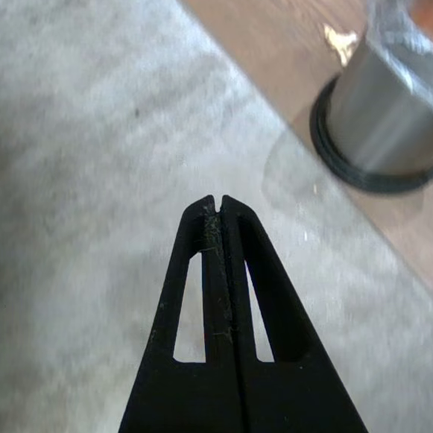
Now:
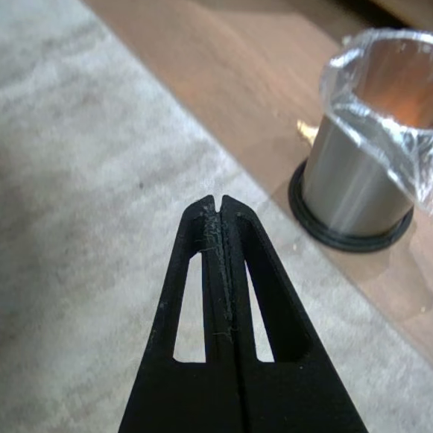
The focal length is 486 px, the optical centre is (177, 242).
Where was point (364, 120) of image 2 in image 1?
[422, 57]
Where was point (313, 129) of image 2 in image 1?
[343, 37]
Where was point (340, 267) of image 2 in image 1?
[365, 212]
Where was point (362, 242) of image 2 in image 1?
[393, 182]
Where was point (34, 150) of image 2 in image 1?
[9, 68]
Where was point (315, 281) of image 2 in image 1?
[337, 229]
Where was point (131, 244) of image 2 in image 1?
[127, 186]
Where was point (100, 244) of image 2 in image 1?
[92, 186]
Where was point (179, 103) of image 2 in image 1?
[181, 3]
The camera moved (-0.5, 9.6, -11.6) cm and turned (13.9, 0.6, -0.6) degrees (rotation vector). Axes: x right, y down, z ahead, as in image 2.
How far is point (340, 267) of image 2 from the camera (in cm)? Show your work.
Match in image 1: (365, 212)
Lens distortion: small
With the camera's turn undone = (365, 212) rotated by (-13.9, -0.6, 0.6) degrees = (362, 333)
Disparity in y = 333 - 267 = 66 px
Pixels from centre = 333 - 242 = 91 px
Depth = (focal length * move down - pixels from centre * move ahead) / disparity = (486 * 9.6 - 91 * (-11.6)) / 66 = (4665.6 - (-1055.6)) / 66 = 5721.2 / 66 = 86.7 cm
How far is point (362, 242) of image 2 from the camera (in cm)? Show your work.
Match in image 1: (393, 182)
Lens distortion: small
With the camera's turn undone = (393, 182) rotated by (-13.9, -0.6, 0.6) degrees = (387, 303)
Disparity in y = 303 - 242 = 61 px
Pixels from centre = 303 - 242 = 61 px
Depth = (focal length * move down - pixels from centre * move ahead) / disparity = (486 * 9.6 - 61 * (-11.6)) / 61 = (4665.6 - (-707.6)) / 61 = 5373.2 / 61 = 88.1 cm
